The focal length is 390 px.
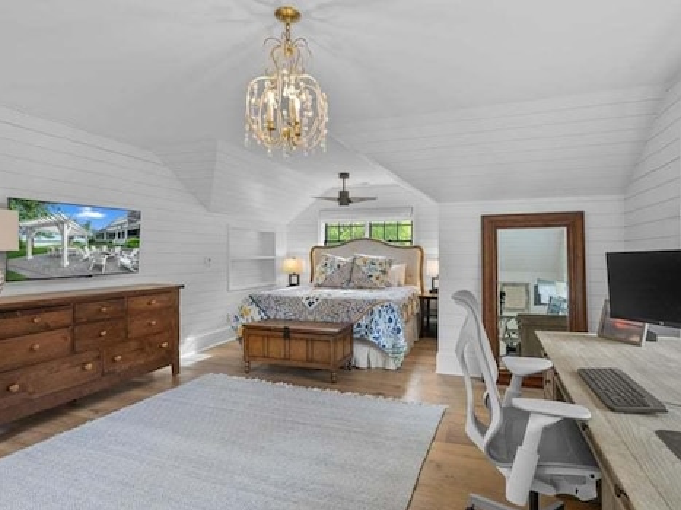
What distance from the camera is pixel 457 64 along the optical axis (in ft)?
7.29

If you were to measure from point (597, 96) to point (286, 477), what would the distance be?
2.99 metres

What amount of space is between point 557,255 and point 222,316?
13.3ft

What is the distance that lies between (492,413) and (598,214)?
276 cm

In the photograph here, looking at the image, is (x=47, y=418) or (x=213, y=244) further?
(x=213, y=244)

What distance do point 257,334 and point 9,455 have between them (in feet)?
6.38

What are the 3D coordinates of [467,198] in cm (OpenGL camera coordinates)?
(124, 54, -368)

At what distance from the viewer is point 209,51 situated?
227 cm

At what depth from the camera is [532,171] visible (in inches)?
123

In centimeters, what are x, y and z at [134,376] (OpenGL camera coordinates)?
(-176, -106, -345)

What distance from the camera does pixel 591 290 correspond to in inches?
130

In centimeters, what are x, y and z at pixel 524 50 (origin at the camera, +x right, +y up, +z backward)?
(99, 109, -203)

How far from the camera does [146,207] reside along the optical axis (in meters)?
4.14

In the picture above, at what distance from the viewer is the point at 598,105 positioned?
247 cm

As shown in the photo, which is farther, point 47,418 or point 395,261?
point 395,261

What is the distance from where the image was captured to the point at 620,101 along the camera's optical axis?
2.41 m

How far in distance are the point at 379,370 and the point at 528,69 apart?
2.92m

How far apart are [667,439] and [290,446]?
6.54 ft

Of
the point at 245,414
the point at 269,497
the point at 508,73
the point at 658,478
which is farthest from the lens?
the point at 245,414

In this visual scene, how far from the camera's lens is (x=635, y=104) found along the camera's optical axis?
7.84ft

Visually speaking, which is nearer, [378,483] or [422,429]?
[378,483]

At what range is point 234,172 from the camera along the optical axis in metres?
4.43

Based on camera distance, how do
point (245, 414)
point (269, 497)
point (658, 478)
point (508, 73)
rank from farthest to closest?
1. point (245, 414)
2. point (508, 73)
3. point (269, 497)
4. point (658, 478)
